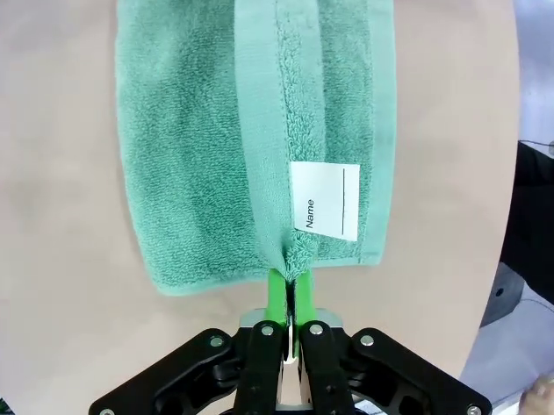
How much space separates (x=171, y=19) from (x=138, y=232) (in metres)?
0.137

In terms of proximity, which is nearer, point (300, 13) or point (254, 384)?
point (254, 384)

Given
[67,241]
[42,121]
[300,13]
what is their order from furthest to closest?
1. [67,241]
2. [42,121]
3. [300,13]

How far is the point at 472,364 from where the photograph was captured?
1.603m

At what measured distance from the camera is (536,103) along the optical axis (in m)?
1.108

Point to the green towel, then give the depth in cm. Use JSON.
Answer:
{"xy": [198, 127], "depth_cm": 18.1}

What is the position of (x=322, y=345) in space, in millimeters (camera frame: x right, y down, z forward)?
(16, 49, 105)

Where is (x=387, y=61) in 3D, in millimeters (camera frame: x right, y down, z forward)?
(71, -94, 183)

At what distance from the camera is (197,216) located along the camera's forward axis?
19.8cm

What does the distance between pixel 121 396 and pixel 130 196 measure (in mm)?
135

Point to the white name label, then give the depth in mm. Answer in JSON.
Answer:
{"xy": [325, 200], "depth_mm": 138}

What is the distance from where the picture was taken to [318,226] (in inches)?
5.59

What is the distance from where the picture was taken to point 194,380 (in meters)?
0.095

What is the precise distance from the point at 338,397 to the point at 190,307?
0.543 feet

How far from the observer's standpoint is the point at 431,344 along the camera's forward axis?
267mm

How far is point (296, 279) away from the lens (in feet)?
0.467

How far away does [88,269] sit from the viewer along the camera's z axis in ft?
0.679

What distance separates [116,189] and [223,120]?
8.5 centimetres

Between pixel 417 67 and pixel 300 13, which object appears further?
pixel 417 67
